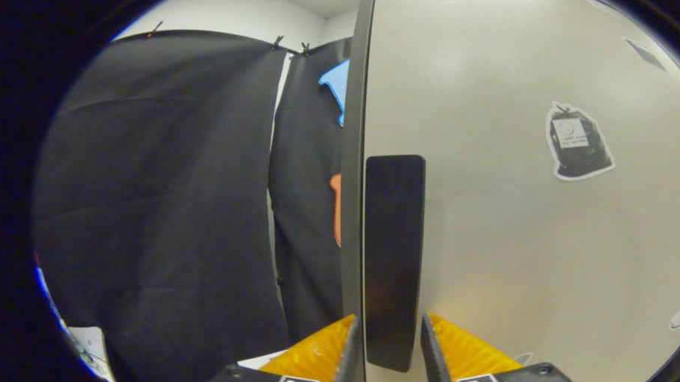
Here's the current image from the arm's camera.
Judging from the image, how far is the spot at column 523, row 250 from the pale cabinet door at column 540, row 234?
0.5 inches
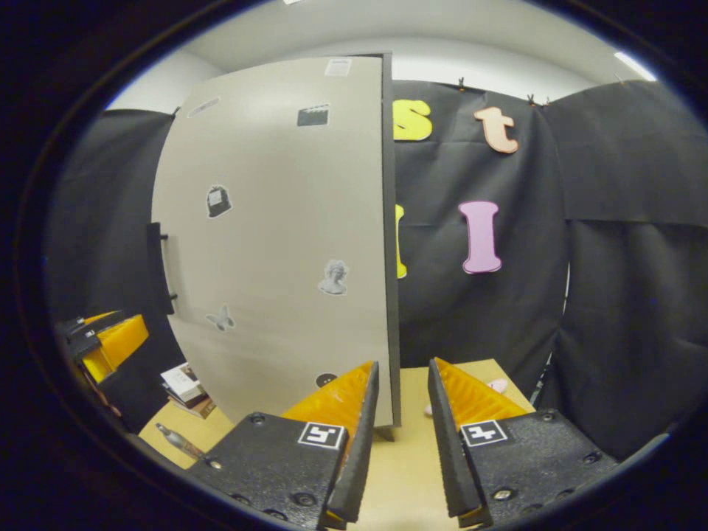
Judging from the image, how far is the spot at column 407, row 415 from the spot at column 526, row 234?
32.9 inches
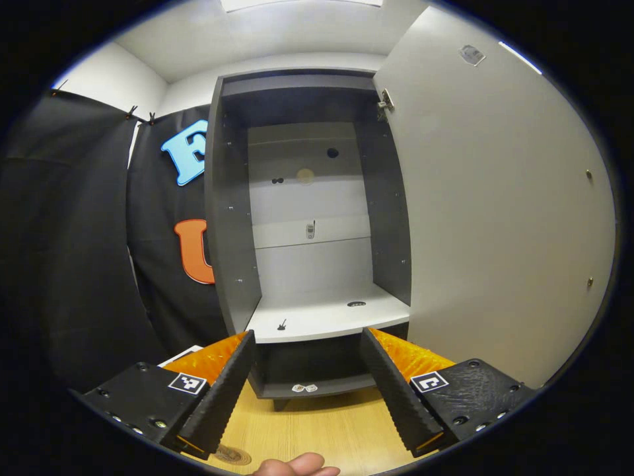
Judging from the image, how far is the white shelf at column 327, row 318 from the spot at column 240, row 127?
24.0 inches
